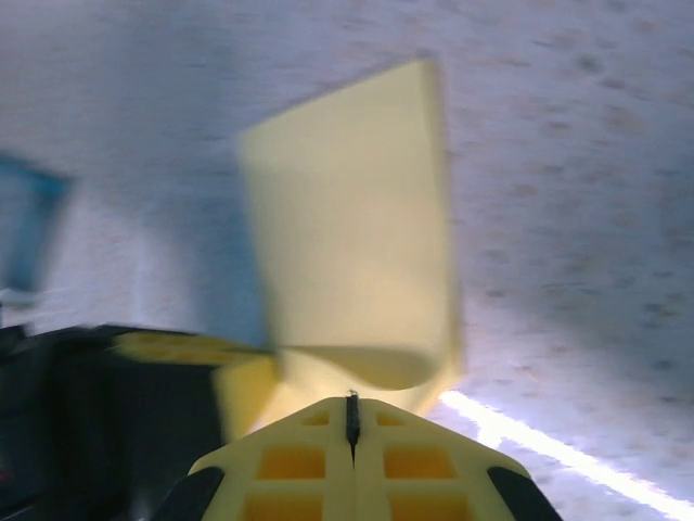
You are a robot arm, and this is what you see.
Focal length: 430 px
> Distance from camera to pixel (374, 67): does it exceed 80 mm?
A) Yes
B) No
A
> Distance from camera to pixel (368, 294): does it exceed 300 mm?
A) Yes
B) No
B
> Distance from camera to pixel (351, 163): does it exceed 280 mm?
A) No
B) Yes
A
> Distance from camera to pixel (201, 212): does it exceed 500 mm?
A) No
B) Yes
A
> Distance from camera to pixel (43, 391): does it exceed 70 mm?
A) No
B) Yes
B
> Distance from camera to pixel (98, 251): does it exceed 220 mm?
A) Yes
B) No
A
